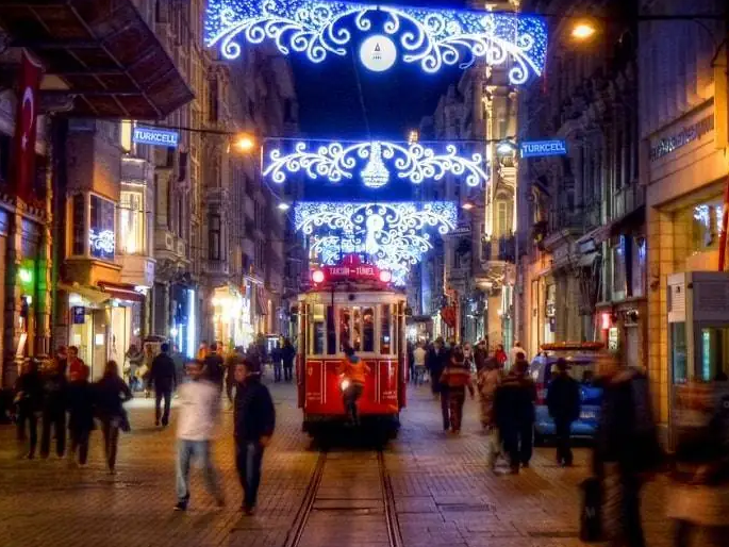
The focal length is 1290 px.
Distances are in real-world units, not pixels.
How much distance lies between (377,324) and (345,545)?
11488 millimetres

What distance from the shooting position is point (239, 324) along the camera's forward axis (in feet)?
222

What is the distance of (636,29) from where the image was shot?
2778 centimetres

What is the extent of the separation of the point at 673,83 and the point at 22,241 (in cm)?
1507

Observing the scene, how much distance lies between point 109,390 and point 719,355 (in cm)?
886

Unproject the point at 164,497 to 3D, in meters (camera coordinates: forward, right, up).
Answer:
(15.81, -2.47, -2.76)

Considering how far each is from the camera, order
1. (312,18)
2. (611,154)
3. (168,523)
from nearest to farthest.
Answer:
1. (168,523)
2. (312,18)
3. (611,154)

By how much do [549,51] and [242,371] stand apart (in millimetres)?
27867

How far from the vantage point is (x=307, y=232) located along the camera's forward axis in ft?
162

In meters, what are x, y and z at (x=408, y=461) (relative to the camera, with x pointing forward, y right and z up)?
(21.05, 0.71, -3.07)

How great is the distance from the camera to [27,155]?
2570cm

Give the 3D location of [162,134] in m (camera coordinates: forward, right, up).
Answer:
(26.13, -4.12, 2.83)

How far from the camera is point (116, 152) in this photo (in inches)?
1402

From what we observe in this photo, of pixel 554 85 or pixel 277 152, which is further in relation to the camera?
pixel 554 85

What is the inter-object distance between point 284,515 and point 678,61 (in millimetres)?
13129

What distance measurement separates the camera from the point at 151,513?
14.3 metres

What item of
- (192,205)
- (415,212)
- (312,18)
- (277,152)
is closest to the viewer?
(312,18)

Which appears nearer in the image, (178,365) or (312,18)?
(312,18)

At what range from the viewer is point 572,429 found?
896 inches

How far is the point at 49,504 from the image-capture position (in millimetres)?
14930

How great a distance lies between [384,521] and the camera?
13.9m

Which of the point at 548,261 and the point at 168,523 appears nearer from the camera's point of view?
the point at 168,523

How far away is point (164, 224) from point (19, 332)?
14.8 m
